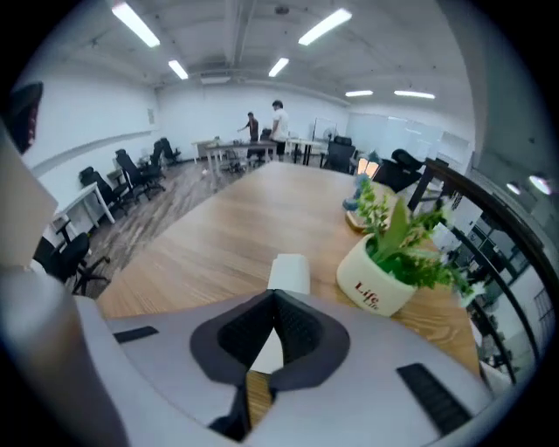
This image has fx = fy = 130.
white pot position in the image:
(375, 284)
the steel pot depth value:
Steel pot not found
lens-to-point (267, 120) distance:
4.29 m
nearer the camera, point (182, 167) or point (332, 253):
Point (332, 253)
